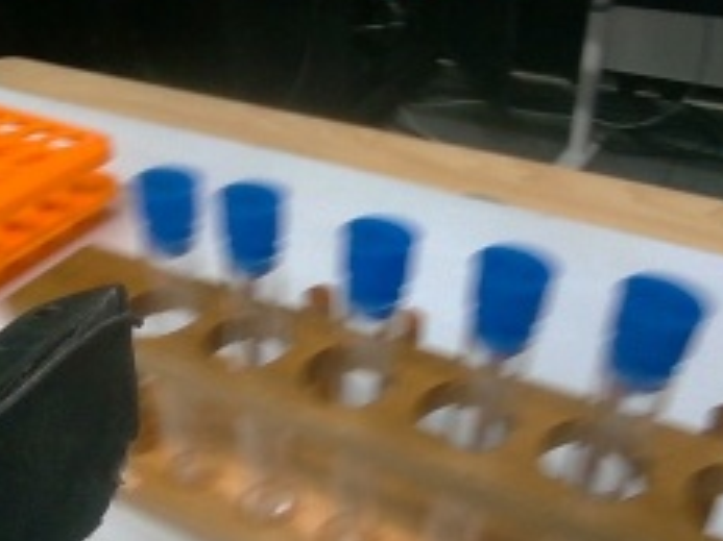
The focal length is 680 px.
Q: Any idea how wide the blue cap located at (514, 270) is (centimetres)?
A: 1.2 cm
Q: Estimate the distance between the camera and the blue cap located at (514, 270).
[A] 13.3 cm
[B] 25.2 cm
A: A
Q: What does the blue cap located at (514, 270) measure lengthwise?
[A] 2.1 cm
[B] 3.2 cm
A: A
